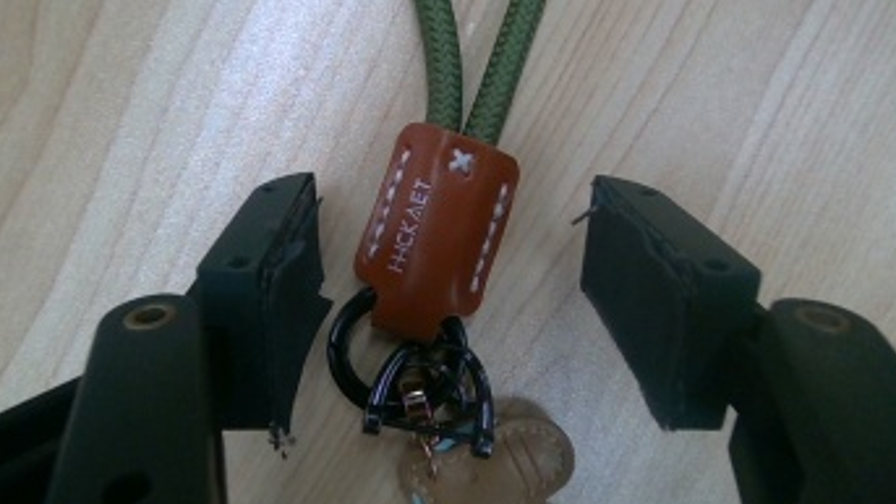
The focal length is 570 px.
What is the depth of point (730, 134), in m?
0.12
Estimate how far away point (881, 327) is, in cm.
12.9
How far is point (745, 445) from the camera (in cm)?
7.2
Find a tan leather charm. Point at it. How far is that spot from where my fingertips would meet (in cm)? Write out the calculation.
Where the fingertips would meet: at (443, 202), depth ≈ 10.8 cm
Tan leather charm: at (434, 228), depth ≈ 10.7 cm
Forward = object depth - fingertip depth = 10.7 - 10.8 = -0.1 cm
Right of the fingertips ≈ -0.2 cm
Down from the fingertips ≈ 0.5 cm
Distance = √(forward² + right² + down²) = √((-0.1)² + (-0.2)² + 0.5²) = 0.5 cm
